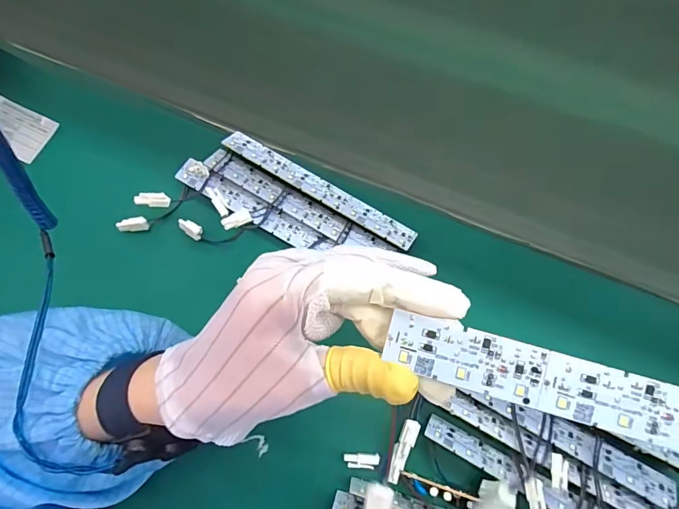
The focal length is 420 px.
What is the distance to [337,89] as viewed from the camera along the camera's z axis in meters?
0.52

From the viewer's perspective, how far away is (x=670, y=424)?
6.37 inches

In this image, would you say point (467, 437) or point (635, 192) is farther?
point (635, 192)

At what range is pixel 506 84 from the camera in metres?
0.51

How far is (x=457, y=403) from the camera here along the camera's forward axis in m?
0.31

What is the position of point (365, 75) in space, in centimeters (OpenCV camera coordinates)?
(3.3, -22.6, 52.2)

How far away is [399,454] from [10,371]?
248 mm

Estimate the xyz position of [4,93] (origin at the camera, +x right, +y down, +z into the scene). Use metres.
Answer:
(-0.336, -0.161, 0.416)

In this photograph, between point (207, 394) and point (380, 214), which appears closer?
point (207, 394)

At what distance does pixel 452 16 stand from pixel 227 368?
52.9cm

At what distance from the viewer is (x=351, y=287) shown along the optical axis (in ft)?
0.54

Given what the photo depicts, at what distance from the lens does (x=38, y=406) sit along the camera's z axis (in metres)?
0.22

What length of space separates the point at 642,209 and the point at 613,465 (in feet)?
0.86

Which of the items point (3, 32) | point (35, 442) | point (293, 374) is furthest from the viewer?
point (3, 32)

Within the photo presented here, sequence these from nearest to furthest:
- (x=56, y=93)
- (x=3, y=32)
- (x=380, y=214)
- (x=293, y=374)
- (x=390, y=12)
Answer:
1. (x=293, y=374)
2. (x=380, y=214)
3. (x=56, y=93)
4. (x=390, y=12)
5. (x=3, y=32)

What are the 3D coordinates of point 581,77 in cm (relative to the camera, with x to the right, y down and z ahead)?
(28.0, -20.5, 48.1)

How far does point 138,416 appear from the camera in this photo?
8.02 inches

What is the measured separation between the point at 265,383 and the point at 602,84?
50.8 centimetres

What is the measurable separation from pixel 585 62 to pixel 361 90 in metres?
0.26

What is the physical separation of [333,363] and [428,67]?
47.0 cm

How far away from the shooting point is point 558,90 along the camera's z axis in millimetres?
488

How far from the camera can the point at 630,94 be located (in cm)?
45.4

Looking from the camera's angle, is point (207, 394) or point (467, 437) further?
point (467, 437)
